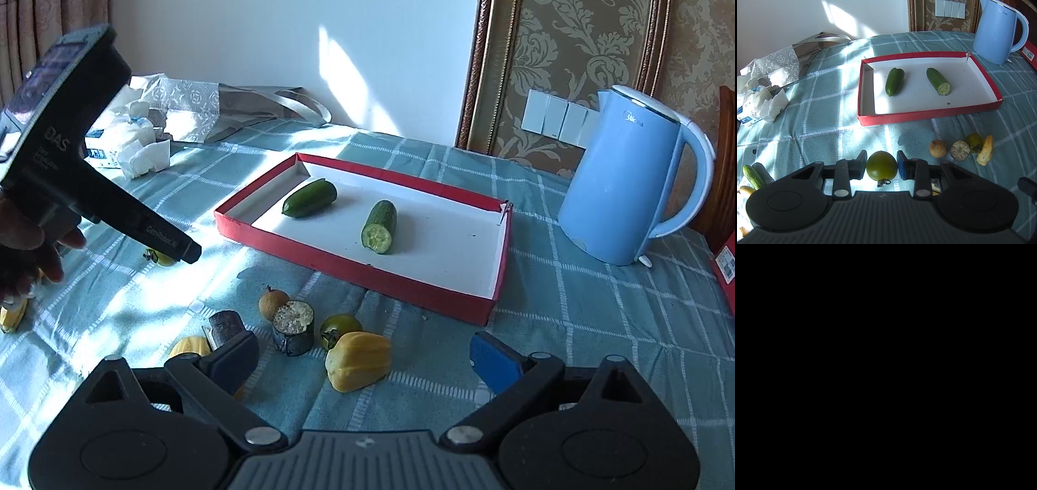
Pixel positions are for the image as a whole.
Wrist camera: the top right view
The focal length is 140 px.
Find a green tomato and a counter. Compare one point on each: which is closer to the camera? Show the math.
Green tomato: at (882, 168), depth ≈ 13.0 cm
Counter: at (821, 116), depth ≈ 29.2 cm
Compare the depths: 13.0 < 29.2
Closer to the camera: green tomato
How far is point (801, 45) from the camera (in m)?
0.452
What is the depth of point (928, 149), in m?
0.226
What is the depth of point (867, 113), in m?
0.276
